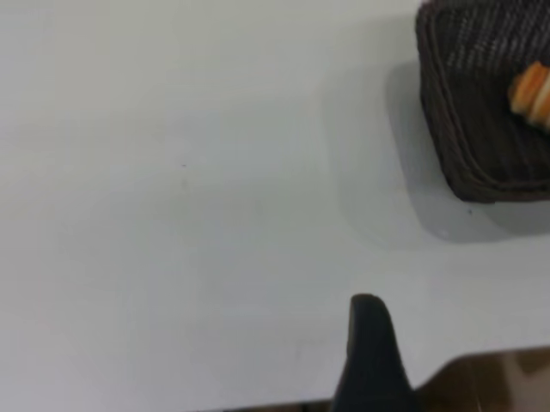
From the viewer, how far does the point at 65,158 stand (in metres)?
0.525

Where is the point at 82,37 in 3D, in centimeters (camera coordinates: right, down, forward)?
(-21.6, -19.2, 58.1)

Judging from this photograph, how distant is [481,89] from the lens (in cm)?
53.1

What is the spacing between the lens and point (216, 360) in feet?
1.464

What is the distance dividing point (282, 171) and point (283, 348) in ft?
0.559

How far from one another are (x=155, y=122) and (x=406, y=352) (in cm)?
32.8

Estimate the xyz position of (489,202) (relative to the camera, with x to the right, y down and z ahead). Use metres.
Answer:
(0.189, -0.009, 0.482)

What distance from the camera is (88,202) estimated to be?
1.660 feet

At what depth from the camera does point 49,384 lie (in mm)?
441

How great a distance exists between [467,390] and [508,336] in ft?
0.197

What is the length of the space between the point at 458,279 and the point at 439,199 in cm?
7.9

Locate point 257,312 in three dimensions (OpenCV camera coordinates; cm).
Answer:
(-2.1, 8.8, 46.2)

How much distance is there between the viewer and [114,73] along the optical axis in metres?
0.563

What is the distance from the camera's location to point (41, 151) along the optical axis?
0.528m

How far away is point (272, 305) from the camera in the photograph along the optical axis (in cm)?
46.4

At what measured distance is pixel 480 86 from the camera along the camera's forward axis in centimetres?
53.3

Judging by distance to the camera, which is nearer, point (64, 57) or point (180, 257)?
point (180, 257)

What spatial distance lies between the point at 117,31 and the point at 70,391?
14.84 inches

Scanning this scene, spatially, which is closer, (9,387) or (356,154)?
(9,387)

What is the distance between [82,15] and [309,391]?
0.605 m
